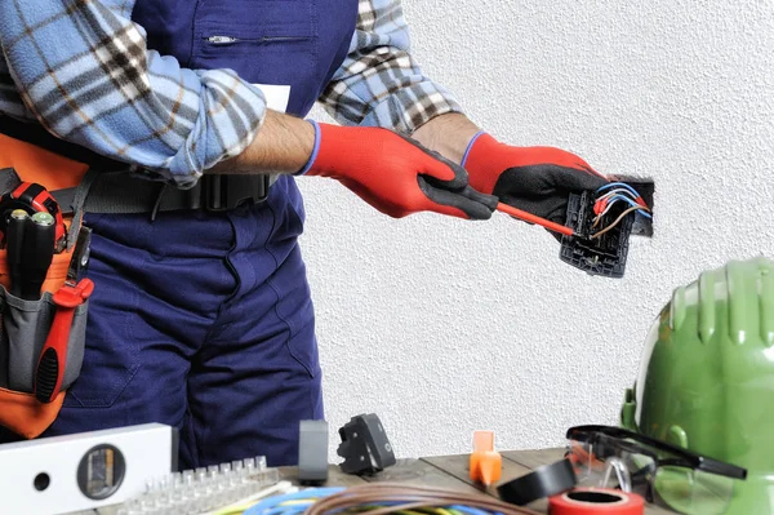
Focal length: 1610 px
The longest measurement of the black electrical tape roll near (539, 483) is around 0.2 ft.
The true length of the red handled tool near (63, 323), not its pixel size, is 0.6 ft.
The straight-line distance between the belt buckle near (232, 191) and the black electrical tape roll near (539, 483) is 1.9 ft.
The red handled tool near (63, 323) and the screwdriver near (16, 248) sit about 0.3 ft from each other.
